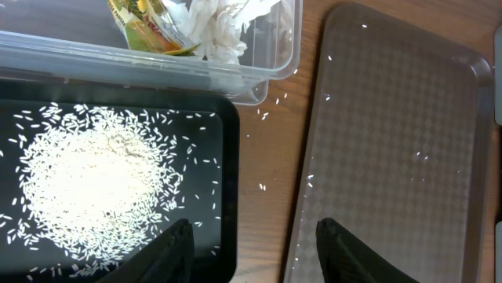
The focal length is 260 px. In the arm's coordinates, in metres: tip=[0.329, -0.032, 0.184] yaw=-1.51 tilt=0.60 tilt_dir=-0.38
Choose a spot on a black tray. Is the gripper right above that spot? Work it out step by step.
Black tray: at (23, 97)
Where the gripper would land: (202, 186)
Gap right in the picture ≈ -0.165 m
Gap up in the picture ≈ 0.083 m
Picture right, in the arm's axes = (cos(yaw), sin(yaw)) = (cos(-1.51), sin(-1.51)) = (0.061, -0.998)
Picture up, in the arm's axes = (-sin(yaw), cos(yaw)) = (0.998, 0.061)
Move = gap right × picture right + gap up × picture up = -0.165 × (0.061, -0.998) + 0.083 × (0.998, 0.061) = (0.073, 0.170) m
Target = tip + move = (0.329, -0.032) + (0.073, 0.170) = (0.402, 0.138) m
Length of the move = √(0.073² + 0.170²) = 0.185 m
Lined up (within 0.02 m)? 0.185 ≥ 0.02, so no
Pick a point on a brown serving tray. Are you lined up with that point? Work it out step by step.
Brown serving tray: at (396, 161)
Where the gripper would land: (202, 186)
Gap right in the picture ≈ 0.261 m
Gap up in the picture ≈ 0.030 m
Picture right, in the arm's axes = (cos(yaw), sin(yaw)) = (cos(-1.51), sin(-1.51)) = (0.061, -0.998)
Picture up, in the arm's axes = (-sin(yaw), cos(yaw)) = (0.998, 0.061)
Move = gap right × picture right + gap up × picture up = 0.261 × (0.061, -0.998) + 0.030 × (0.998, 0.061) = (0.046, -0.259) m
Target = tip + move = (0.329, -0.032) + (0.046, -0.259) = (0.375, -0.291) m
Length of the move = √(0.046² + (-0.259)²) = 0.263 m
Lined up (within 0.02 m)? 0.263 ≥ 0.02, so no
